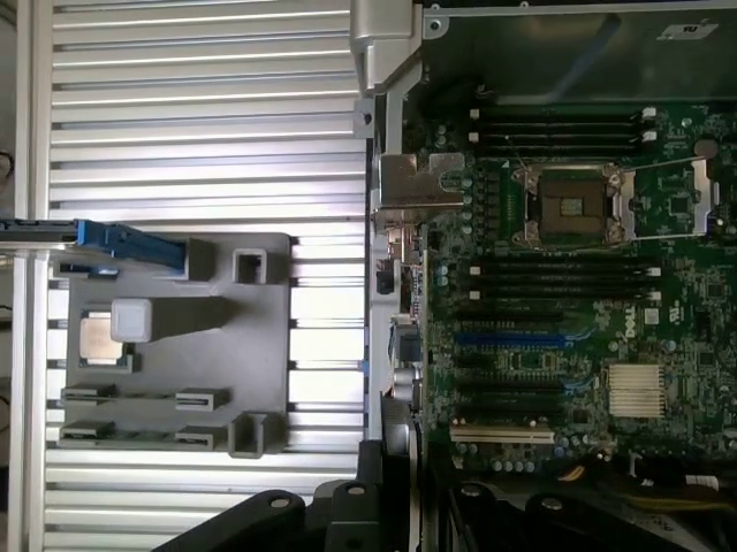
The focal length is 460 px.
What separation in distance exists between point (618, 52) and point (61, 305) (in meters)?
0.534

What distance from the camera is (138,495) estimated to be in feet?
1.438

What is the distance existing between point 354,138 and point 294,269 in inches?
5.46

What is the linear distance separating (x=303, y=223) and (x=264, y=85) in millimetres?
142

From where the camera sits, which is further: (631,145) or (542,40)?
(631,145)

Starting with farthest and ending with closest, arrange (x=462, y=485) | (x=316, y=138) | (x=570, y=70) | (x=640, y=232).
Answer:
(x=316, y=138) > (x=640, y=232) > (x=570, y=70) > (x=462, y=485)

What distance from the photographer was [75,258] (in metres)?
0.349

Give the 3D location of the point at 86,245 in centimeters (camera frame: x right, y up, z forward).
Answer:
(-17.4, 2.2, 27.9)

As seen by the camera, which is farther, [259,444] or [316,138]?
[316,138]

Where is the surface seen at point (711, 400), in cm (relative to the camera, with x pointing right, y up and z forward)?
(29.4, -10.2, 38.3)

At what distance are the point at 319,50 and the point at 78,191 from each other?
0.919 ft

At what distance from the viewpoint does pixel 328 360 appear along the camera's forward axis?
0.430 metres

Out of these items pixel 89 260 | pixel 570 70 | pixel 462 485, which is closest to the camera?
pixel 462 485

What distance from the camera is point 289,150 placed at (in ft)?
1.442

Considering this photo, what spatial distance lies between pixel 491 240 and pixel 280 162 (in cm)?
21.3

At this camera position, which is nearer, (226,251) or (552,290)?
(552,290)

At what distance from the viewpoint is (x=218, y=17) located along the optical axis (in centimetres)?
44.7

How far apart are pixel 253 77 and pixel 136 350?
29.0 centimetres

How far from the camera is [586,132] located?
15.56 inches

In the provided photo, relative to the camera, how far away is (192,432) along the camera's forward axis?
40.9cm

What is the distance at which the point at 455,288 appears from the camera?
40.0 cm

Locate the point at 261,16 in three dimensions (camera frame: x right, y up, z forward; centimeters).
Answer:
(-10.4, 26.2, 44.3)

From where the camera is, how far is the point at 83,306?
437mm
